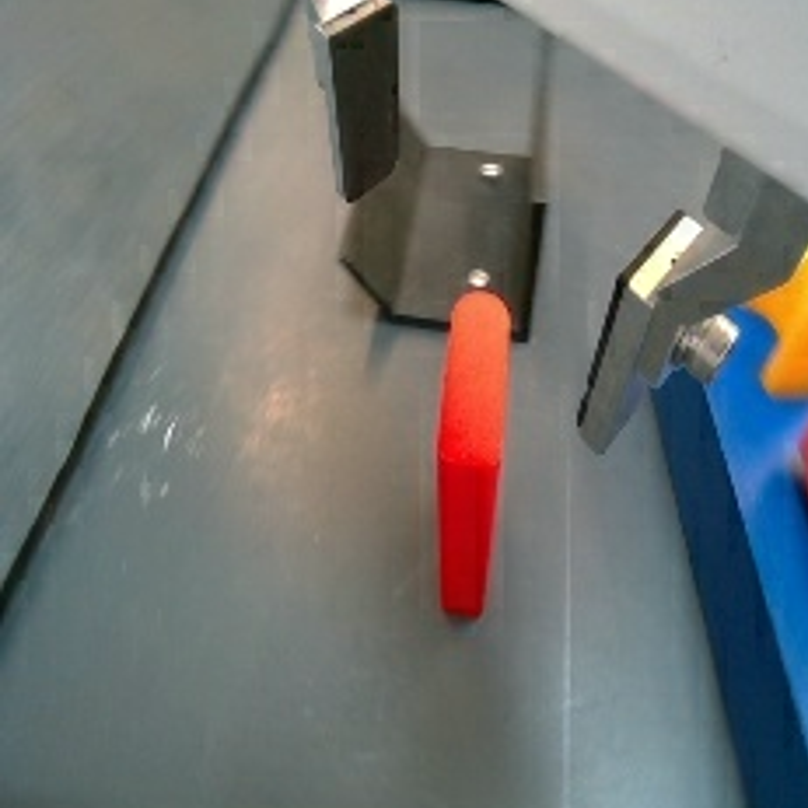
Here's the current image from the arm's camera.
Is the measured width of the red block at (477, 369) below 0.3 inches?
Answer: no
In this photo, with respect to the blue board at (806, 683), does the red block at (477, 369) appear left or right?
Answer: left
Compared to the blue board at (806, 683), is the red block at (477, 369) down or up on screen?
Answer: up
